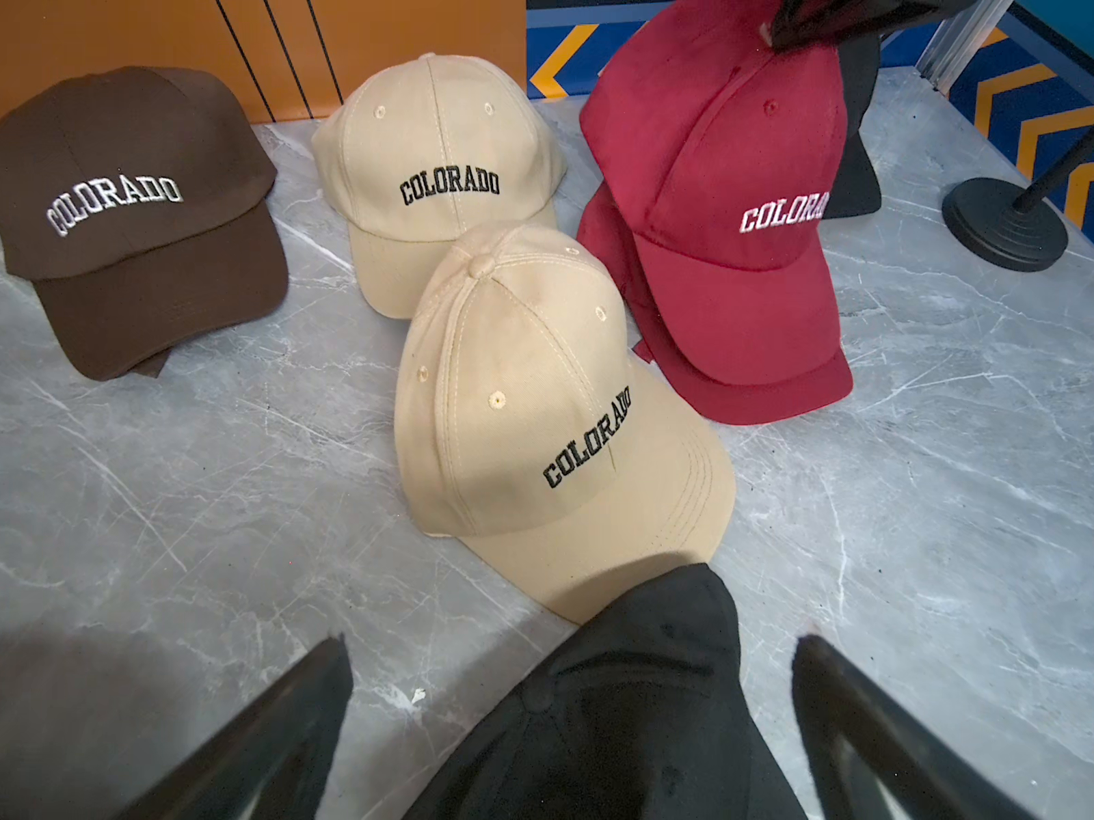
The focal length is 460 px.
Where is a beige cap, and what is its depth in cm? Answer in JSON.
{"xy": [435, 152], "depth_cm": 34.7}
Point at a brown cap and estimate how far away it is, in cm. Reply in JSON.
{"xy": [126, 172], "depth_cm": 30.9}
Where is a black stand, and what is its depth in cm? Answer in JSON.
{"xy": [1001, 220], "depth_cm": 45.6}
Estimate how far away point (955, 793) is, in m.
0.06
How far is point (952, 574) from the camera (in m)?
0.31
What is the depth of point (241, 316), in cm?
33.3
